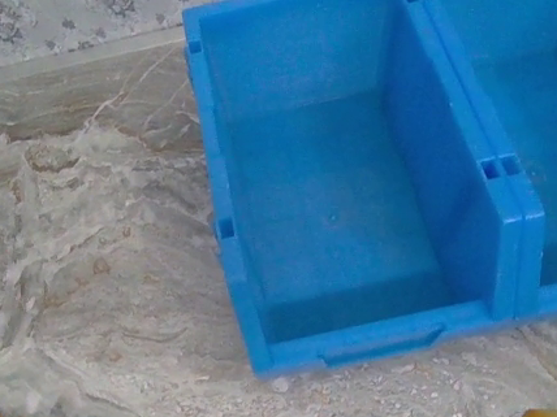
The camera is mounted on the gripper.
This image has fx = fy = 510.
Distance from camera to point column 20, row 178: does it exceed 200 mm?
Yep.
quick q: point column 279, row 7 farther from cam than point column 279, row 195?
Nope.
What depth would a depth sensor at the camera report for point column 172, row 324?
Approximately 363 mm.
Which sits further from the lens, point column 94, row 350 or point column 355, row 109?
Point column 355, row 109.
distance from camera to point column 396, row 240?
Approximately 375 mm.
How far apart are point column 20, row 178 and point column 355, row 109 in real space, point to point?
Approximately 295 mm.
